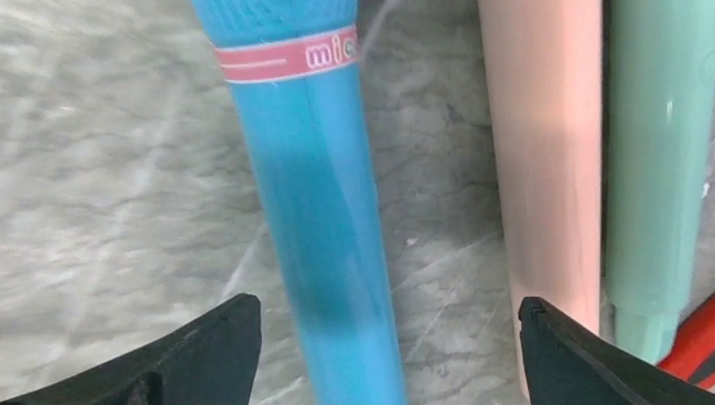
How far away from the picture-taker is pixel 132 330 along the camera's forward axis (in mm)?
190

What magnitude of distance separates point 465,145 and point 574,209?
0.144 feet

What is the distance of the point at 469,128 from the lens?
194 millimetres

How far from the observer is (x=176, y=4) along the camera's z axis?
165mm

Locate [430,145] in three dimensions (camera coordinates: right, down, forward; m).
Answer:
(0.025, -0.020, 0.193)

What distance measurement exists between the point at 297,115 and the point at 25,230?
96 mm

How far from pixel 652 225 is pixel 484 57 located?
0.085m

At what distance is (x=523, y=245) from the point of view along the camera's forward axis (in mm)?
186

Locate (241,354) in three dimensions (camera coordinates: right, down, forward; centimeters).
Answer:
(-2.7, 3.6, 13.3)

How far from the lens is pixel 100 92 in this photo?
0.168 meters

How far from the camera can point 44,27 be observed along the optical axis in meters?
0.161

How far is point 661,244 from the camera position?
190 millimetres

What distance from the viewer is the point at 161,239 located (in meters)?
0.184

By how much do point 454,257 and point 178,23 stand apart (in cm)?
11.9

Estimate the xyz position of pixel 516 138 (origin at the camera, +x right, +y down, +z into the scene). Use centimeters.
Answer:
(4.9, -2.0, 17.0)

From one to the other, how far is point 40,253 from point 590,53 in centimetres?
17.4

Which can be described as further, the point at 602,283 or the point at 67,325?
the point at 602,283

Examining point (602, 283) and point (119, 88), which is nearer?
point (119, 88)

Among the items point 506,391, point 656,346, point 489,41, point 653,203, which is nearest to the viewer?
point 489,41

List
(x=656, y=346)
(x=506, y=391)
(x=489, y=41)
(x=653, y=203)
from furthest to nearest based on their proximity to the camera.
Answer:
1. (x=506, y=391)
2. (x=656, y=346)
3. (x=653, y=203)
4. (x=489, y=41)

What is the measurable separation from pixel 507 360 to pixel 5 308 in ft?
0.592

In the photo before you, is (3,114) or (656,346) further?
(656,346)

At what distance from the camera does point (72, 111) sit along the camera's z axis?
168mm
